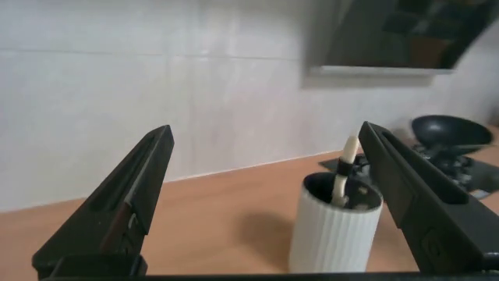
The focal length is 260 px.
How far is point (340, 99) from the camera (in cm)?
113.1
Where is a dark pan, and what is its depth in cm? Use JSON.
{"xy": [452, 133], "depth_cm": 120.2}
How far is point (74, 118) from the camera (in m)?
0.66
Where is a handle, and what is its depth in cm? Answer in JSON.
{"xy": [347, 160], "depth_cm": 42.4}
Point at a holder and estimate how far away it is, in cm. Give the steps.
Pixel: (335, 234)
Edge pixels: (296, 219), (373, 234)
Size in the image = √((373 - 296)² + (234 - 219)²) = 78 px
Real size ≈ 13.5 cm
Distance from the camera = focal length · real size / size in the image = 260 · 13.5 / 78 = 45.0 cm
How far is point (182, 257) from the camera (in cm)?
53.7
